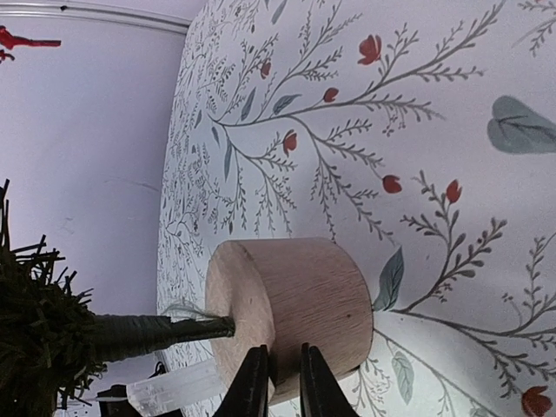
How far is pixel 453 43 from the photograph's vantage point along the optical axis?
8.5cm

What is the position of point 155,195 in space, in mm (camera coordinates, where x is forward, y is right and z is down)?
(616, -275, -27)

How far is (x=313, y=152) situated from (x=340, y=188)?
0.03 metres

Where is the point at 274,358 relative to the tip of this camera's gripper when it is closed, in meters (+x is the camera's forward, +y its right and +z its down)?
(0.001, -0.003, 0.000)

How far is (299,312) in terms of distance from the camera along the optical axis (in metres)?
0.10

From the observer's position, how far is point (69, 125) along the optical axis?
48.4 centimetres

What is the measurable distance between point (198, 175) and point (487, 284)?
311 millimetres

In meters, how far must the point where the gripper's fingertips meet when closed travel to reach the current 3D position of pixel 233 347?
0.04

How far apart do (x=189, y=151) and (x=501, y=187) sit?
0.37 meters

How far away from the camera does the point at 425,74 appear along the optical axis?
97 millimetres

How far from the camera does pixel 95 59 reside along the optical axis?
1.560 feet

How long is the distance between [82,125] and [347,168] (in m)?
0.59

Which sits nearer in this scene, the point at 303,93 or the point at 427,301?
the point at 427,301

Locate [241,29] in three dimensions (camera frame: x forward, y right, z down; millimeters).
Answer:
(257, -37, -177)

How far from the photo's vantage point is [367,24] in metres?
0.12

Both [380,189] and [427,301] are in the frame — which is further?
[380,189]

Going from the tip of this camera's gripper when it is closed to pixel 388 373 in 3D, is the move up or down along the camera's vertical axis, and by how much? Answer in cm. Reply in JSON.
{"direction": "down", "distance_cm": 1.8}

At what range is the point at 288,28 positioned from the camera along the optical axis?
0.18 meters

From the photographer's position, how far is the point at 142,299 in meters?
0.65

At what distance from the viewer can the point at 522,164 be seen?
0.222 ft

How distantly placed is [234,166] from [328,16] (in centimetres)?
14.3

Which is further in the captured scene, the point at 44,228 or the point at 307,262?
the point at 44,228

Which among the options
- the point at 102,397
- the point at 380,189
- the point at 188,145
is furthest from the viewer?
the point at 102,397

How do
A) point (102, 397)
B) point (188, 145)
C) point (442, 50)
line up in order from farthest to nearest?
point (102, 397), point (188, 145), point (442, 50)

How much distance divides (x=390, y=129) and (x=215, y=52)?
0.29 meters

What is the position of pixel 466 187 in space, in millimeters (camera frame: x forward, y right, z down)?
(85, 62, -7)

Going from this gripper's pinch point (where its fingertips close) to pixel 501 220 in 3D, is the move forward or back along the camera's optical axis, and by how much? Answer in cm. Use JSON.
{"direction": "back", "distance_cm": 2.0}
